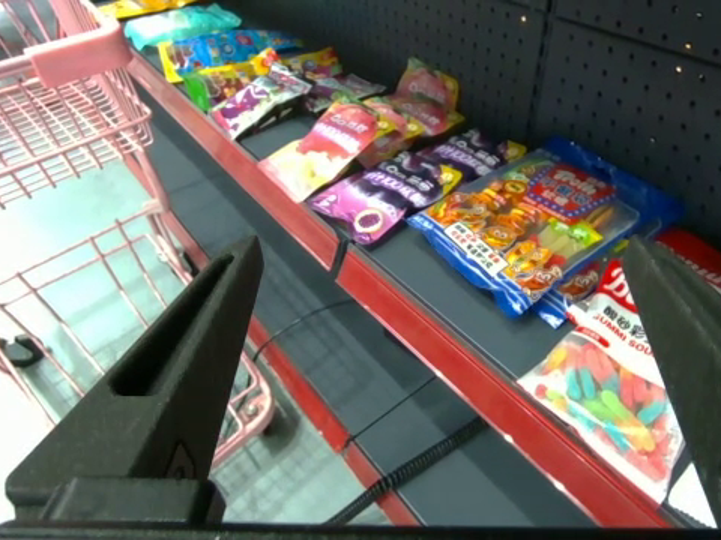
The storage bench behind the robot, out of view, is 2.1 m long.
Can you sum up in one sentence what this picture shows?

Colourful bags of sweets and snacks lie on a dark shelf with a red edge, with a pink wire shopping cart on the left and the black jaws of a gripper in the foreground.

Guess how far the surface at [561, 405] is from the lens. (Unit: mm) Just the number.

367

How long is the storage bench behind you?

The storage bench is 2.1 m long.

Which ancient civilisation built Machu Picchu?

Machu Picchu was built by the Inca.

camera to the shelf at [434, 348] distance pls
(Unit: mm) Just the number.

458

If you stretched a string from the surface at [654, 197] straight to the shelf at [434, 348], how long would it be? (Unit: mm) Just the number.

289

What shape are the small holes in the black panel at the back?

The small holes in the back panel are round.

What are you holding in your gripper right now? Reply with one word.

Nothing

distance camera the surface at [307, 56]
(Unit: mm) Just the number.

917

